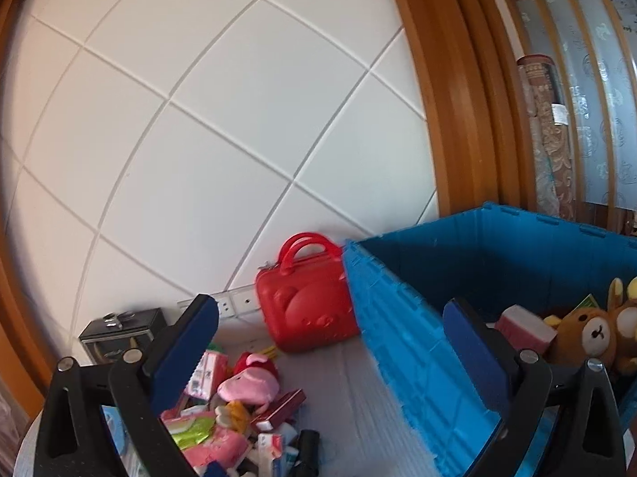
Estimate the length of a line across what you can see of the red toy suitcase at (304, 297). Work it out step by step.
Real size ≈ 29.9 cm
Endpoints: (291, 236), (315, 349)
Apparent size = √((315 - 291)² + (349 - 236)²) = 116 px
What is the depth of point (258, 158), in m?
0.70
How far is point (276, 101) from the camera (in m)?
0.69
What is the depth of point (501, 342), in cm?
7.1
